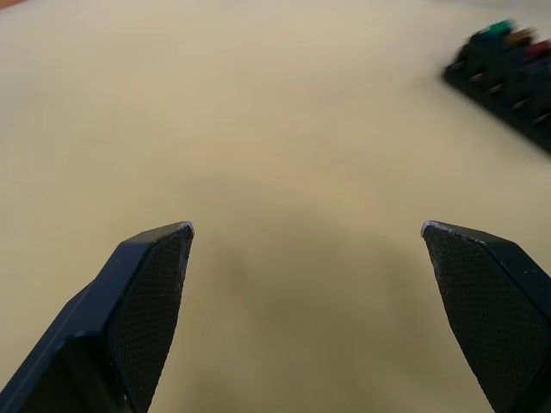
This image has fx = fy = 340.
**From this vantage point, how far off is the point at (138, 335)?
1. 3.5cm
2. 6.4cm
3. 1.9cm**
2

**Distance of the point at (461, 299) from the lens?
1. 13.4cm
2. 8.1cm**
2

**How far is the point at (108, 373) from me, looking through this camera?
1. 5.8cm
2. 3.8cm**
1

